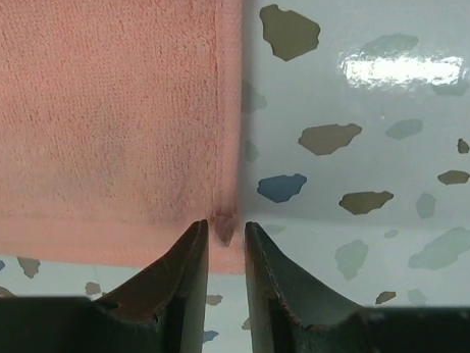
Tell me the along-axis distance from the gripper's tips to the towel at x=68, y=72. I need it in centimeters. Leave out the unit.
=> 3.7
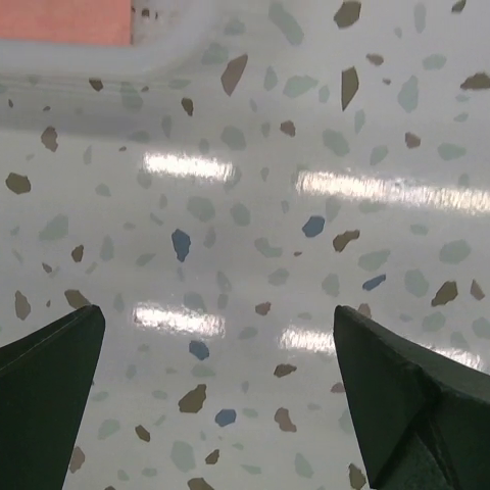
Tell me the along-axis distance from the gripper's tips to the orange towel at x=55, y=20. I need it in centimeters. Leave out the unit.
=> 19.8
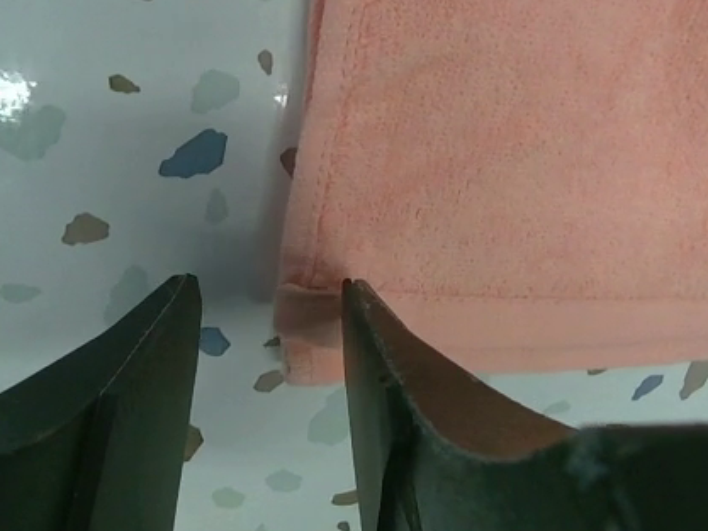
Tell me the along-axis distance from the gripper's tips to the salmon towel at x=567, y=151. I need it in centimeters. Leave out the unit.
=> 3.4
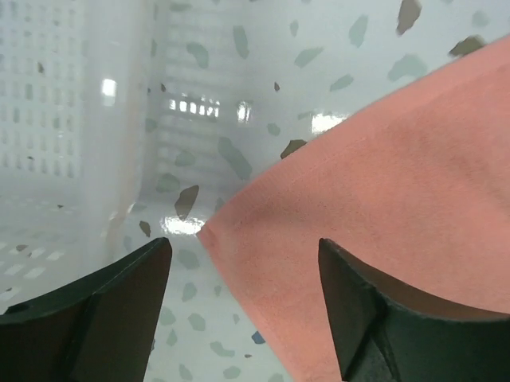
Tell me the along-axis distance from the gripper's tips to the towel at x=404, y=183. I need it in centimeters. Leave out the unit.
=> 5.4
